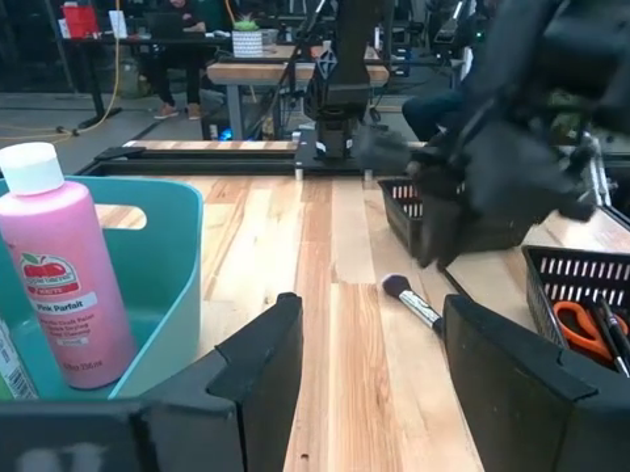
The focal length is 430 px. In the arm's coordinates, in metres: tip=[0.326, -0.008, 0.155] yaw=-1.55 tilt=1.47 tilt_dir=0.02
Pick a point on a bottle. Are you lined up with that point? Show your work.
Bottle: at (45, 211)
Where the gripper would land if lowered vertically: below the picture
Offset right in the picture ≈ -0.174 m
Offset up in the picture ≈ 0.126 m
Picture right, in the arm's axes = (cos(yaw), sin(yaw)) = (cos(-1.55), sin(-1.55)) = (0.021, -1.000)
Picture up, in the arm's axes = (-sin(yaw), cos(yaw)) = (1.000, 0.021)
Move = offset right * picture right + offset up * picture up = -0.174 * (0.021, -1.000) + 0.126 * (1.000, 0.021) = (0.122, 0.177) m
Target = tip + move = (0.326, -0.008) + (0.122, 0.177) = (0.448, 0.169) m
Length of the move = sqrt(0.122^2 + 0.177^2) = 0.215 m
Lined up (within 0.02 m)? 0.215 >= 0.02, so no
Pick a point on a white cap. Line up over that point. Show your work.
White cap: at (28, 159)
Where the gripper would land if lowered vertically: below the picture
Offset right in the picture ≈ -0.182 m
Offset up in the picture ≈ 0.137 m
Picture right, in the arm's axes = (cos(yaw), sin(yaw)) = (cos(-1.55), sin(-1.55)) = (0.021, -1.000)
Picture up, in the arm's axes = (-sin(yaw), cos(yaw)) = (1.000, 0.021)
Move = offset right * picture right + offset up * picture up = -0.182 * (0.021, -1.000) + 0.137 * (1.000, 0.021) = (0.133, 0.185) m
Target = tip + move = (0.326, -0.008) + (0.133, 0.185) = (0.459, 0.177) m
Length of the move = sqrt(0.133^2 + 0.185^2) = 0.228 m
Lined up to begin with (within 0.02 m)? 0.228 >= 0.02, so no
